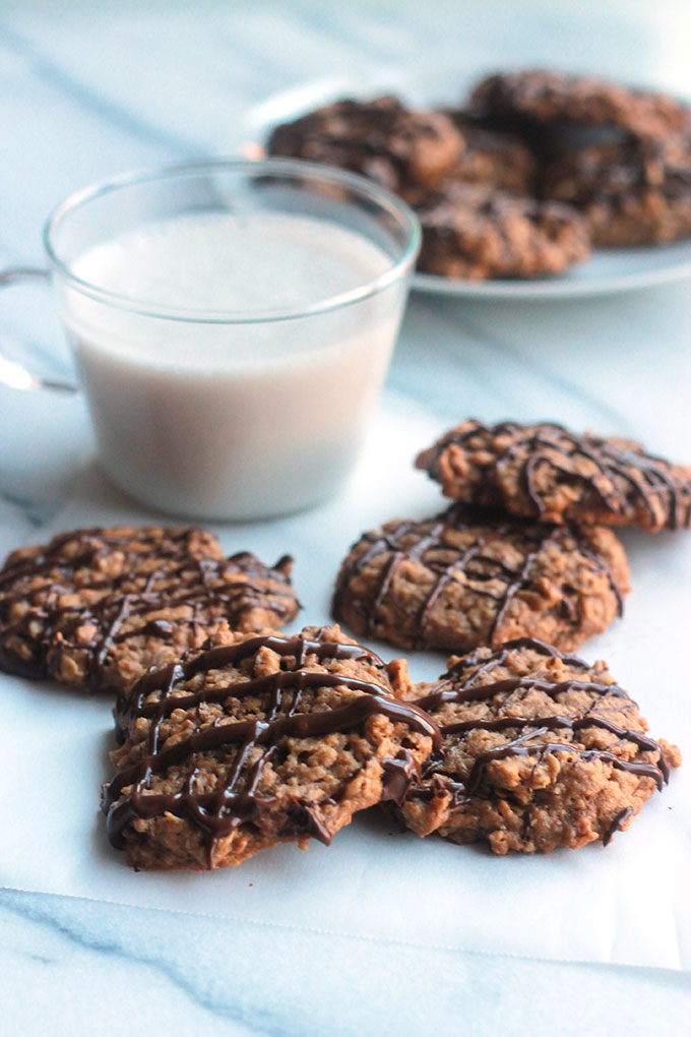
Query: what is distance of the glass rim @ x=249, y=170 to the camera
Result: Maybe 47.4 centimeters.
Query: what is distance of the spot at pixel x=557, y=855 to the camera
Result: Maybe 35.0 centimeters.
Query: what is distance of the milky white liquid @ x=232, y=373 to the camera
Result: Maybe 40.9 centimeters.
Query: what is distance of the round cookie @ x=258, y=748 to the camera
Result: Maybe 33.9 centimeters.
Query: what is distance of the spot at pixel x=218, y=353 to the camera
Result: Maybe 40.7 centimeters.
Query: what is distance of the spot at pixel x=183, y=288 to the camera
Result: Maybe 42.8 centimeters.
